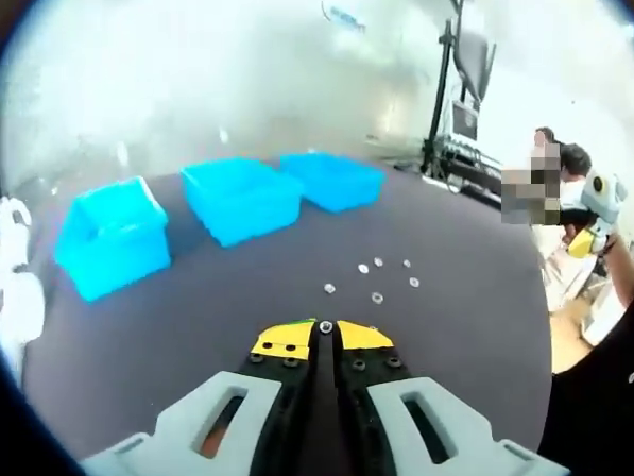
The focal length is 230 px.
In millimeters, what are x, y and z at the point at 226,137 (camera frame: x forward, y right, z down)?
(499, -233, -250)

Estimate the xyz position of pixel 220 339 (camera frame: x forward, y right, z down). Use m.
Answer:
(0.135, -0.067, 0.071)

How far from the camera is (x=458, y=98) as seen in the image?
38.32 inches

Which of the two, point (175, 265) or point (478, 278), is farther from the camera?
point (478, 278)

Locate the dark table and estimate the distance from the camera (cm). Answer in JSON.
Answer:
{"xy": [185, 330], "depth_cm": 13.3}

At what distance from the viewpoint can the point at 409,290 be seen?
0.653ft

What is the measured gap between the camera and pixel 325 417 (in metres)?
0.098

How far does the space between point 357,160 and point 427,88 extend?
90.6 centimetres

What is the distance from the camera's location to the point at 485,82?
692mm

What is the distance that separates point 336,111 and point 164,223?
2.330ft

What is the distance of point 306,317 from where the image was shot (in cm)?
16.4

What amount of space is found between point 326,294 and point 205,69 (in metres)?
0.532

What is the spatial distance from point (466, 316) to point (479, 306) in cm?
2.7

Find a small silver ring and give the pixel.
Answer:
[325, 326]

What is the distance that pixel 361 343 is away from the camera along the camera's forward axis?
0.088 metres

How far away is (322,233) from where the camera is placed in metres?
0.274

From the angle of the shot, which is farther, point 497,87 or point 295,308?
point 497,87

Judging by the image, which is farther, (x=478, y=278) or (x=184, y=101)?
(x=184, y=101)

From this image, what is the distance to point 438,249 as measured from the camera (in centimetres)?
27.0
